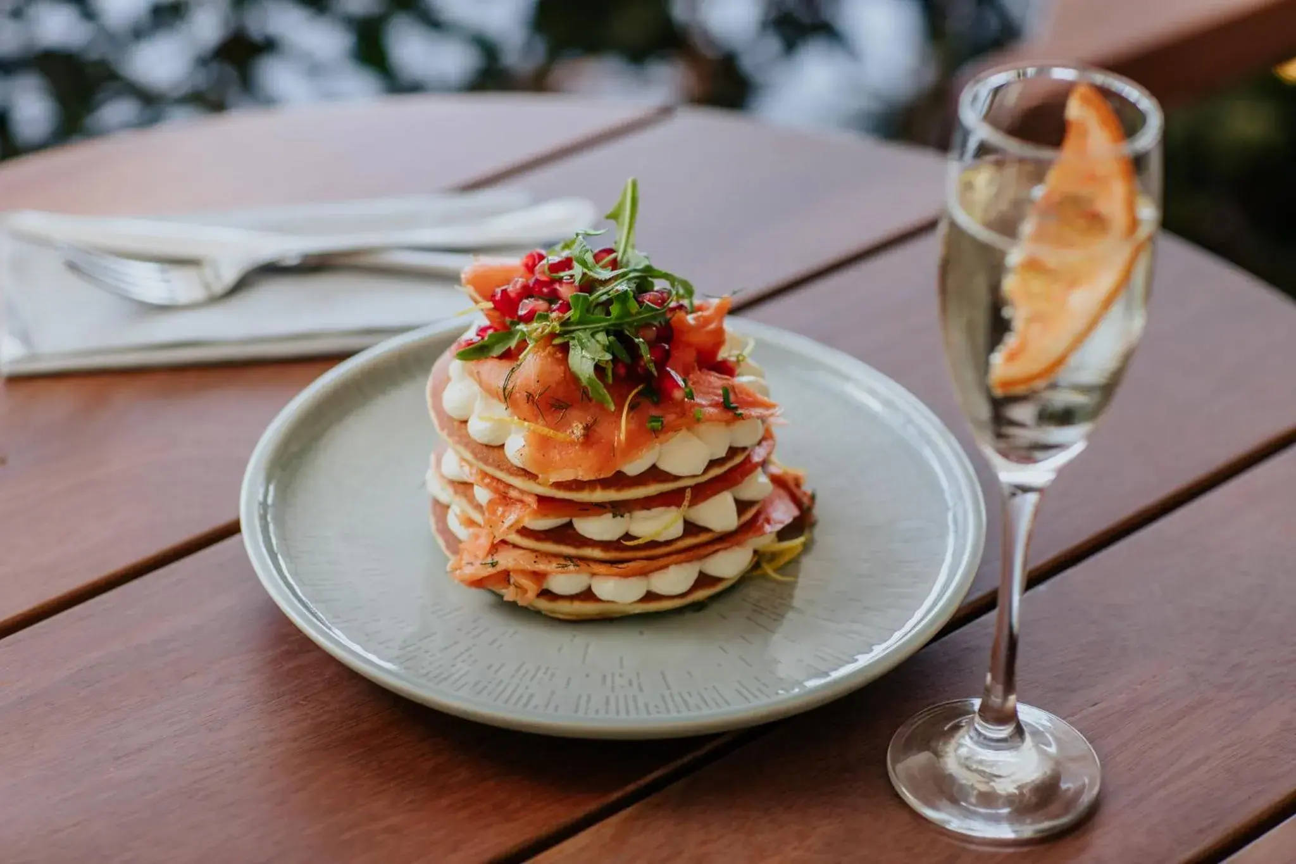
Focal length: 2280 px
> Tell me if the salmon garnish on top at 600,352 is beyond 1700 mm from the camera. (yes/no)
no
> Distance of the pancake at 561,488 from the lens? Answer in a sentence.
The range from the camera to the pancake at 561,488 is 736 mm.
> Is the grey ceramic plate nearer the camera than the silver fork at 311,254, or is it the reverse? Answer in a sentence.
Looking at the grey ceramic plate and the silver fork at 311,254, what sits nearer the lens is the grey ceramic plate.
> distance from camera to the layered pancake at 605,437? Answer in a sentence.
The layered pancake at 605,437 has a depth from the camera of 730 mm.
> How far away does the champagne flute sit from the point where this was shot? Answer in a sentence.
The champagne flute is at a depth of 623 mm.
